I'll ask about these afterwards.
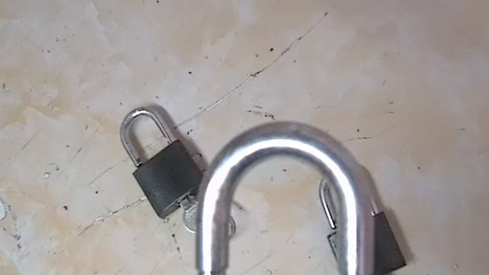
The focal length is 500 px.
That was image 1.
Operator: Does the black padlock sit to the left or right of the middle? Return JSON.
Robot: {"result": "left"}
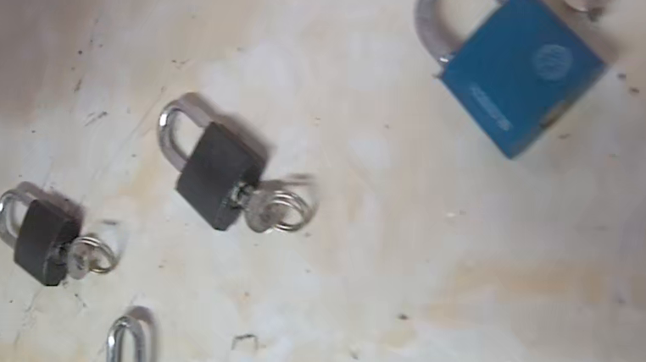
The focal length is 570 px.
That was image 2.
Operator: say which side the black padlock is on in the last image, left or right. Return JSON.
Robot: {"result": "left"}
